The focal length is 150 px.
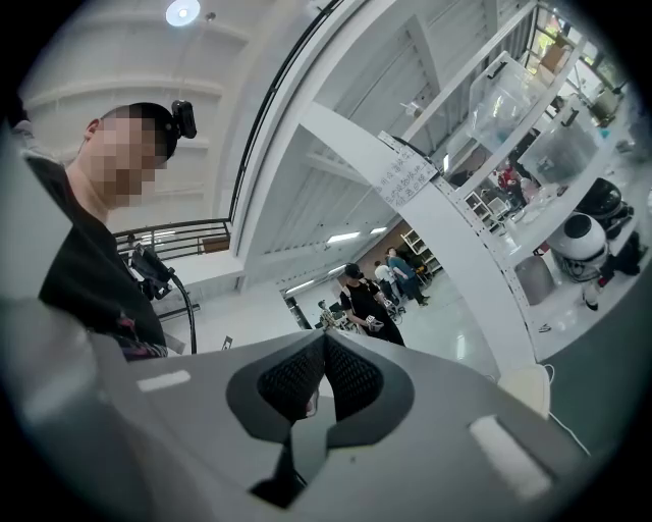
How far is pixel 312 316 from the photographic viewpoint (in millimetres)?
4521

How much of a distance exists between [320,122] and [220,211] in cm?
312.2

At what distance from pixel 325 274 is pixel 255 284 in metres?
2.161

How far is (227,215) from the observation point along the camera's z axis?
3081mm

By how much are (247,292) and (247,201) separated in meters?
2.546

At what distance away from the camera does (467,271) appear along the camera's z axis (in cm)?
56.4

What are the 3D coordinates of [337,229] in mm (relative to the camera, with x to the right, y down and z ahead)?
(284, -731, 3953)

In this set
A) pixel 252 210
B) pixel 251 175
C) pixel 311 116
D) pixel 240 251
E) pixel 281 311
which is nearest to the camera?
pixel 311 116

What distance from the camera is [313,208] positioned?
8.787ft

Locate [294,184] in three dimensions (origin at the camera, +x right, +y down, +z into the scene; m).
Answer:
(-0.434, -1.008, 1.956)

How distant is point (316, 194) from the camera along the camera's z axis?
2401 millimetres

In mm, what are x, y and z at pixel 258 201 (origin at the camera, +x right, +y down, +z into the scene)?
(-799, -660, 1647)

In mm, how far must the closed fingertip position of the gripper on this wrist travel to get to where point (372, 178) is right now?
861

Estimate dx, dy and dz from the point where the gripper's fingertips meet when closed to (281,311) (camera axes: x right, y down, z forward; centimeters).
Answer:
(-114.7, 131.7, 362.4)

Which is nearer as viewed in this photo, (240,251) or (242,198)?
(242,198)

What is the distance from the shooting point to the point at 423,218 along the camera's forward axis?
25.79 inches

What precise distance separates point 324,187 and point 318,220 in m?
0.867

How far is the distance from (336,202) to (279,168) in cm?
172.6

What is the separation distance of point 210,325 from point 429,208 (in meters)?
3.967

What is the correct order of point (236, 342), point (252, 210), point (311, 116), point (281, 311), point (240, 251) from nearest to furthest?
point (311, 116), point (252, 210), point (240, 251), point (236, 342), point (281, 311)

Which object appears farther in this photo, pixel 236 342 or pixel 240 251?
pixel 236 342

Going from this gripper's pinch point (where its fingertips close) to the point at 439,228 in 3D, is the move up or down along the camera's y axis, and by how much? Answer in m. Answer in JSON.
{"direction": "up", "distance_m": 0.188}

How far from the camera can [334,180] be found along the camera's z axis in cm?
234.6

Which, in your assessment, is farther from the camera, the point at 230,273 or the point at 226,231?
the point at 226,231

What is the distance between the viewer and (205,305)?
9.233 ft

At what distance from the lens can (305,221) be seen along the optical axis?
9.456 ft

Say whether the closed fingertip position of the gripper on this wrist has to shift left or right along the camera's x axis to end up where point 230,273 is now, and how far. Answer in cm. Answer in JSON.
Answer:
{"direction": "left", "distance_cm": 163.5}
